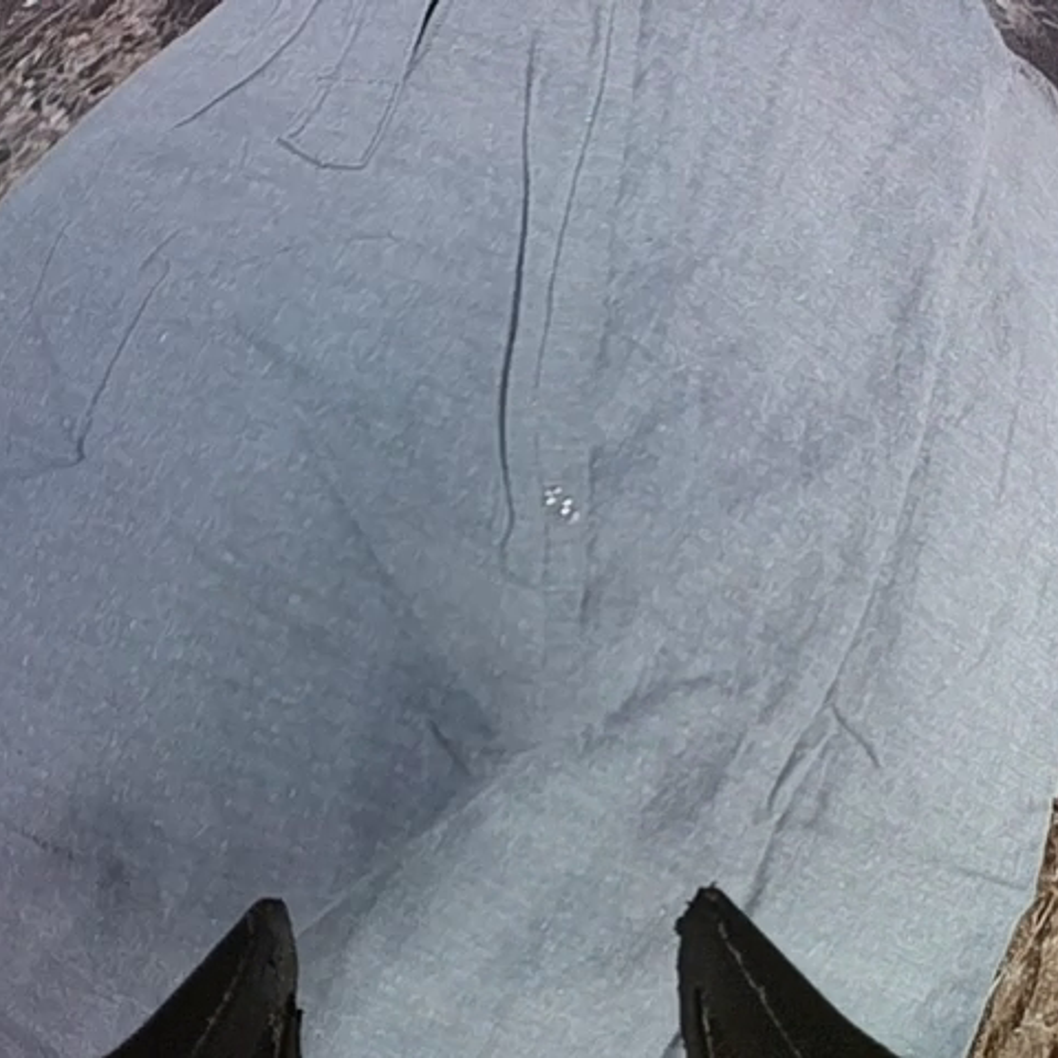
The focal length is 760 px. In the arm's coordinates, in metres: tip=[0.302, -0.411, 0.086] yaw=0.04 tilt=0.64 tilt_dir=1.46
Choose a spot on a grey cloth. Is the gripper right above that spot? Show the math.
Grey cloth: pixel (483, 490)
Spot straight below the gripper: (455, 840)
Gap right in the picture ≈ 0.008 m
Gap up in the picture ≈ 0.079 m
Picture right, in the arm's axes = (cos(yaw), sin(yaw)) = (cos(0.04), sin(0.04)) = (0.999, 0.040)
Picture up, in the arm's axes = (-sin(yaw), cos(yaw)) = (-0.040, 0.999)
Move = gap right × picture right + gap up × picture up = 0.008 × (0.999, 0.040) + 0.079 × (-0.040, 0.999) = (0.005, 0.079) m
Goal = tip + move = (0.302, -0.411) + (0.005, 0.079) = (0.307, -0.332) m
Length of the move = √(0.005² + 0.079²) = 0.079 m
Lined up (within 0.02 m)? 0.079 ≥ 0.02, so no
